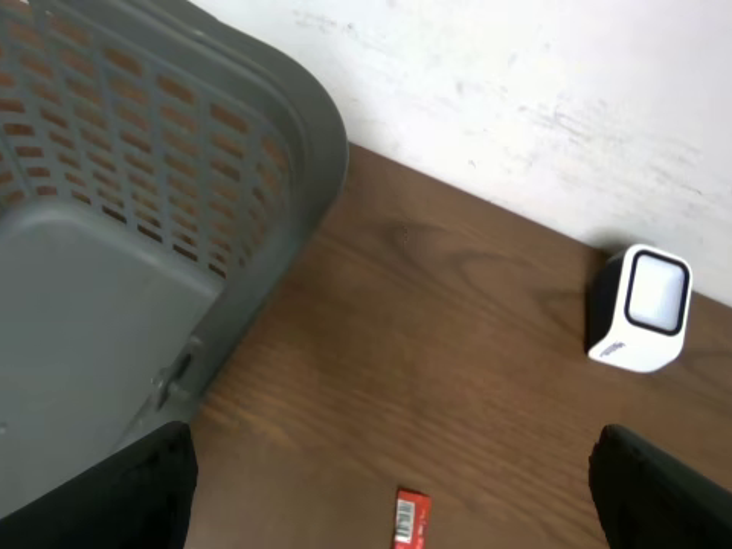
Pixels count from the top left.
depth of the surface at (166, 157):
37.2 centimeters
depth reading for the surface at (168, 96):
31.3 centimeters
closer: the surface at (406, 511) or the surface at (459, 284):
The surface at (406, 511)
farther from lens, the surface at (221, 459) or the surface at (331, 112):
The surface at (221, 459)
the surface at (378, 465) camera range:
45.3 centimeters
